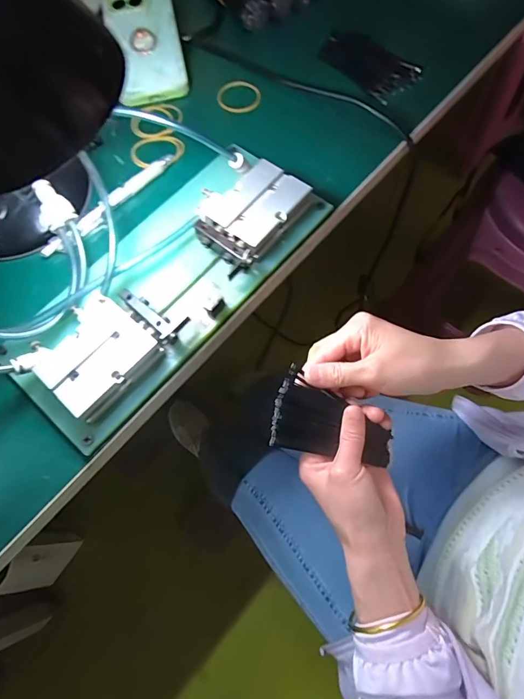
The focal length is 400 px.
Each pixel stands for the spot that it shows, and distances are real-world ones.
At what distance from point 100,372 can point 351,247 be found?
793 millimetres

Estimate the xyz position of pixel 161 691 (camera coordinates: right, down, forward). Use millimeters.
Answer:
(-191, 656, 755)

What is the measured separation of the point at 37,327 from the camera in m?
0.309

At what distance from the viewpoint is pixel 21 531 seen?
276 mm

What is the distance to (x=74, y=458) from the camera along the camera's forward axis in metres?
0.293

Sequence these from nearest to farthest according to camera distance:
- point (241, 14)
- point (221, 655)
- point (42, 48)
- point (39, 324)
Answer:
point (42, 48) < point (39, 324) < point (241, 14) < point (221, 655)

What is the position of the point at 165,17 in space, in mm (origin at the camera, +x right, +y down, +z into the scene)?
(-100, -352, 433)

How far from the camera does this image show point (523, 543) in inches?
10.02

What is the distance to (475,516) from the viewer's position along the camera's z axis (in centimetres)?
35.3

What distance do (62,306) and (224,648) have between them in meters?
0.844

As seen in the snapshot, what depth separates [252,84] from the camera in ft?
1.388

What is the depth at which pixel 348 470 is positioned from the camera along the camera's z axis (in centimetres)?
28.3

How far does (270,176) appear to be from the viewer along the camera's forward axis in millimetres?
336

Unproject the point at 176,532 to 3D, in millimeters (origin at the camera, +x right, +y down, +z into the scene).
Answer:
(-209, 456, 986)

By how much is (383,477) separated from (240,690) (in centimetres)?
76.1

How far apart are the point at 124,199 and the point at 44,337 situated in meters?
0.152

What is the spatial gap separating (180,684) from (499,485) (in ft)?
2.537

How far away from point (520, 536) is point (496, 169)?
0.637 m

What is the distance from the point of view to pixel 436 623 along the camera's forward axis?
0.887 ft

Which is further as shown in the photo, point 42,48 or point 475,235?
point 475,235

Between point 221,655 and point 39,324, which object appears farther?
point 221,655

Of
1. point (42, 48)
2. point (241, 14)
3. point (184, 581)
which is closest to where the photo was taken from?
point (42, 48)

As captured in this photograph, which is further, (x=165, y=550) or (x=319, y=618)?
(x=165, y=550)
